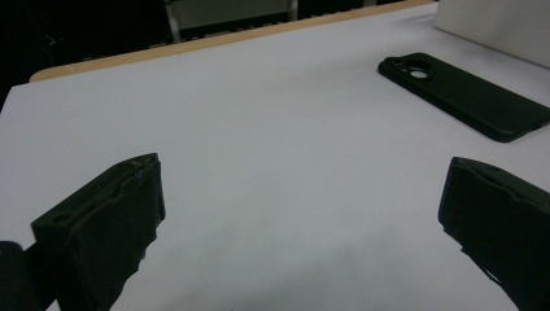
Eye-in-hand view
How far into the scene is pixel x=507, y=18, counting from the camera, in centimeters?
about 35.7 cm
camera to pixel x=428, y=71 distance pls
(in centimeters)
about 31.8 cm
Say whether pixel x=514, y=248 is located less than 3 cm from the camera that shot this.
no
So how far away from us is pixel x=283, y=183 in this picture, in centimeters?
about 21.1 cm
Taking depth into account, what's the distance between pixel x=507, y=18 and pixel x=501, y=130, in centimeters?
about 21.7 cm
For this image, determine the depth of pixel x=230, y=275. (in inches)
about 6.3 in
